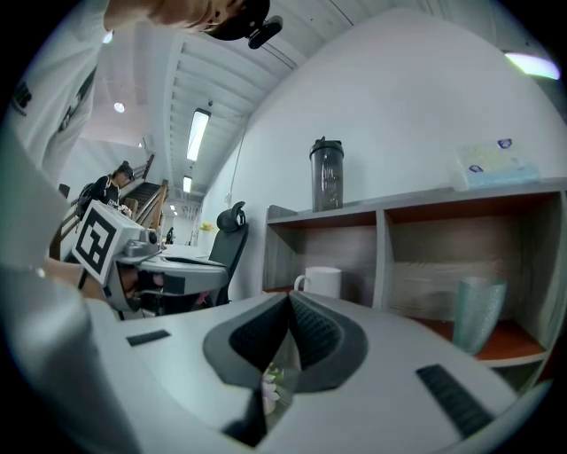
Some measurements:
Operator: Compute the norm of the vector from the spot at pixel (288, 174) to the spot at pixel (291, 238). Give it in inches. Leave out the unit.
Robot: 12.0
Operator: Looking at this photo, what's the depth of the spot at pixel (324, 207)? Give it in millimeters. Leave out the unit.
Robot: 286
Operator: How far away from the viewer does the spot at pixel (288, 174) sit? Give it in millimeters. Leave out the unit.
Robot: 584
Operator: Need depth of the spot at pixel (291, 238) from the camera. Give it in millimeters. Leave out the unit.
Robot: 458
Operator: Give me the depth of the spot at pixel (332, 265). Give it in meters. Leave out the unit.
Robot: 0.356
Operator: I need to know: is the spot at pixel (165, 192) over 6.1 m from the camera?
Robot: no
